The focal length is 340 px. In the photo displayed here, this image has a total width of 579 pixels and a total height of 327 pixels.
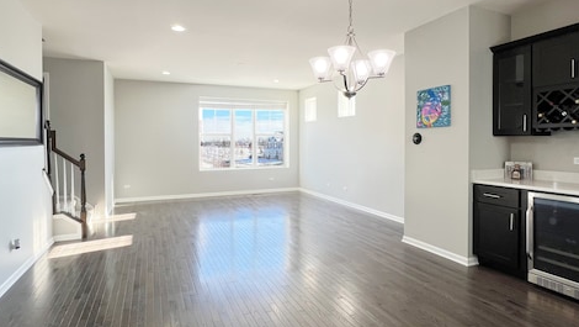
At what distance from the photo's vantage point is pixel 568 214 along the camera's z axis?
3.09m

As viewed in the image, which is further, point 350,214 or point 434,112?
point 350,214

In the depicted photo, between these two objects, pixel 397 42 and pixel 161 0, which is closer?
pixel 161 0

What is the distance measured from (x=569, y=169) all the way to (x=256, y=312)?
3.48 meters

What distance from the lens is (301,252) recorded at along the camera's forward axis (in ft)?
14.3

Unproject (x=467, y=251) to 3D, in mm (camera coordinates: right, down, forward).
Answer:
(2002, 981, 3930)

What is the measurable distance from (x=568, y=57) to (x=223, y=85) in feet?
22.6

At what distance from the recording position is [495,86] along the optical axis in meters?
3.90

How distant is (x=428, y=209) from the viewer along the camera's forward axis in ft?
14.5

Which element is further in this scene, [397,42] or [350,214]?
[350,214]

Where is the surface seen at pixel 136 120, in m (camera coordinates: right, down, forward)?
(-3.60, -1.01, 7.74)

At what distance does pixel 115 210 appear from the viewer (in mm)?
6877

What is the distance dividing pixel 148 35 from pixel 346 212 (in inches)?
183

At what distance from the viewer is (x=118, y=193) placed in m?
7.67

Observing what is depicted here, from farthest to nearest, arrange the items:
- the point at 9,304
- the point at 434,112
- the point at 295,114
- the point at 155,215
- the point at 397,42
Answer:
the point at 295,114, the point at 155,215, the point at 397,42, the point at 434,112, the point at 9,304

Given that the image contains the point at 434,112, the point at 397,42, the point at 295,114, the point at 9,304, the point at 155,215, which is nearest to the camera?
the point at 9,304

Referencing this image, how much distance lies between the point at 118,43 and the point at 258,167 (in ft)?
16.2

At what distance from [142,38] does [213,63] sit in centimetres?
163

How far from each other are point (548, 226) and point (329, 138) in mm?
5145

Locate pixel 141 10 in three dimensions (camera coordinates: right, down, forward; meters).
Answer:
(-1.66, -1.71, 3.65)

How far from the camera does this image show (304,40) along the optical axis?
190 inches

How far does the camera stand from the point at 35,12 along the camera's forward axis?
3.66 m

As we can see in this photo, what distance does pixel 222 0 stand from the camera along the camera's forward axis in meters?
3.42
